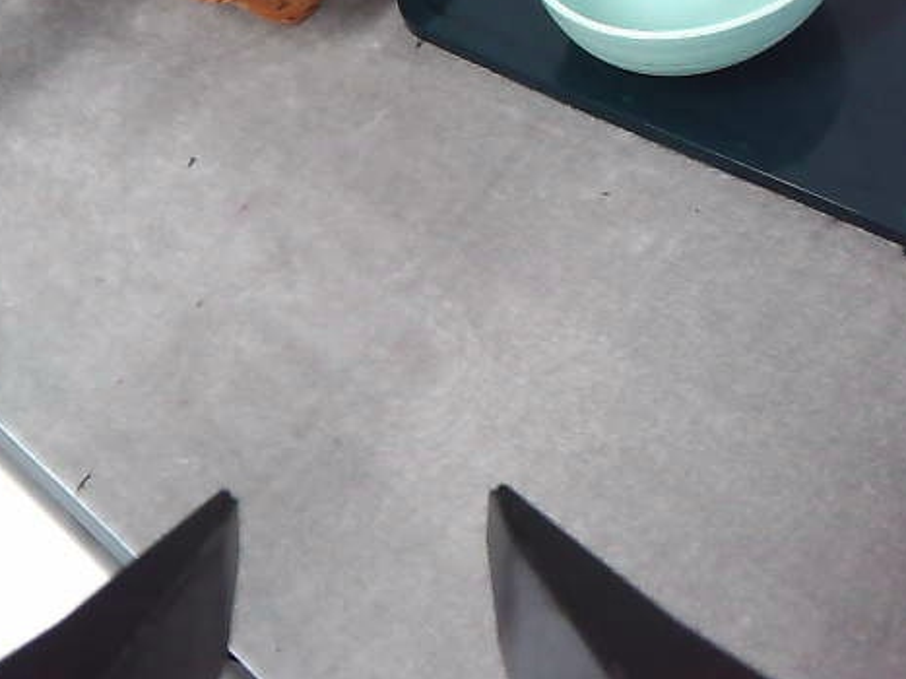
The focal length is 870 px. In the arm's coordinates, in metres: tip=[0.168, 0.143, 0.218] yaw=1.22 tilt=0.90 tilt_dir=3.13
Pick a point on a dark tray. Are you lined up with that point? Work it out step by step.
Dark tray: at (844, 117)
Spot straight below the gripper: (588, 648)
Offset right in the picture ≈ 0.113 m
Offset up in the picture ≈ 0.178 m
Picture right, in the arm's axes = (cos(yaw), sin(yaw)) = (cos(1.22), sin(1.22)) = (0.344, 0.939)
Picture up, in the arm's axes = (-sin(yaw), cos(yaw)) = (-0.939, 0.344)
Move = offset right * picture right + offset up * picture up = 0.113 * (0.344, 0.939) + 0.178 * (-0.939, 0.344) = (-0.128, 0.167) m
New position = tip + move = (0.168, 0.143) + (-0.128, 0.167) = (0.040, 0.310) m
Length of the move = sqrt((-0.128)^2 + 0.167^2) = 0.210 m
Lined up (within 0.02 m)? 0.210 >= 0.02, so no
